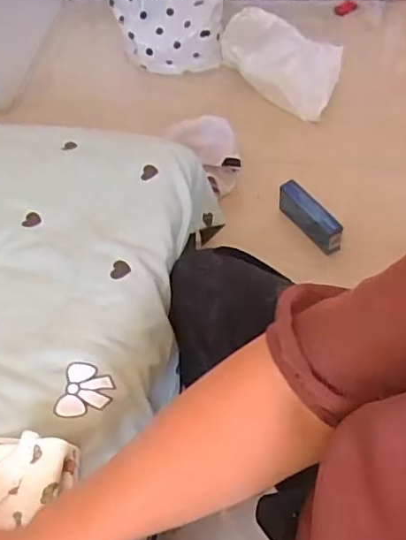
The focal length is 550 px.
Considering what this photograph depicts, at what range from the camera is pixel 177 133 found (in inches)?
51.30

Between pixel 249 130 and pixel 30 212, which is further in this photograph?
pixel 249 130

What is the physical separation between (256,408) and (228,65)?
139.7cm

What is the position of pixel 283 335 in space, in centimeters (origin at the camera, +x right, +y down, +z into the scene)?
(4.9, 4.0, 33.2)

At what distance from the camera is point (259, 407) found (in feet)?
1.139

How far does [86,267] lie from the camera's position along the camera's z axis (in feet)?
2.073

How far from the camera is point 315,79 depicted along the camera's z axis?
1496mm

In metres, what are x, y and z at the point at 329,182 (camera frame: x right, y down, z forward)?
(0.291, -0.201, 1.253)

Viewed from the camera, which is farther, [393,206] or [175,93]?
[175,93]

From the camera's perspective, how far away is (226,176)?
1322mm

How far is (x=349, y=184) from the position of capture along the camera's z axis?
1.253 m

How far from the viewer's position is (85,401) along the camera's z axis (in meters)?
0.539

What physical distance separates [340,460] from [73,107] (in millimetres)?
1709

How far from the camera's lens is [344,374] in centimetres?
29.9

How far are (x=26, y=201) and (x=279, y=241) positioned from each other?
0.673 m

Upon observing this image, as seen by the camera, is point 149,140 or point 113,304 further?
point 149,140

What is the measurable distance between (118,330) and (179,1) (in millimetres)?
1345

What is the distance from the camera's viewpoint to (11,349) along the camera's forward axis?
0.585 metres

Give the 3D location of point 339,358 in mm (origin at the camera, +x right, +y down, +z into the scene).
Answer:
(76, 50, 303)

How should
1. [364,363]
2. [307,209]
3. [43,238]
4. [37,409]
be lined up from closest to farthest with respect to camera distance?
1. [364,363]
2. [37,409]
3. [43,238]
4. [307,209]

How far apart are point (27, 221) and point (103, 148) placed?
0.148m

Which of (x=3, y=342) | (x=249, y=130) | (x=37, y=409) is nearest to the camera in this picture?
(x=37, y=409)

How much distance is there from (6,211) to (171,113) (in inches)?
45.62
